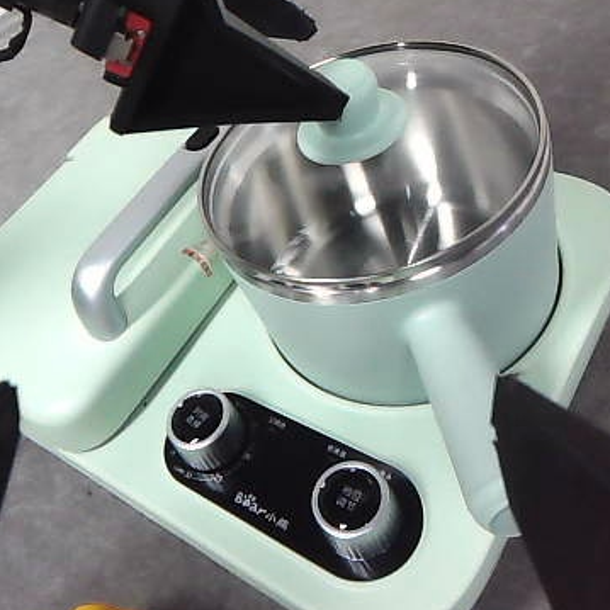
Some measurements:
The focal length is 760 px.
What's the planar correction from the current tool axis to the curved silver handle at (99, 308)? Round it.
0.08 m to the left; 0.11 m down
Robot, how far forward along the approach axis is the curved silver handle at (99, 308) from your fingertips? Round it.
around 0.24 m
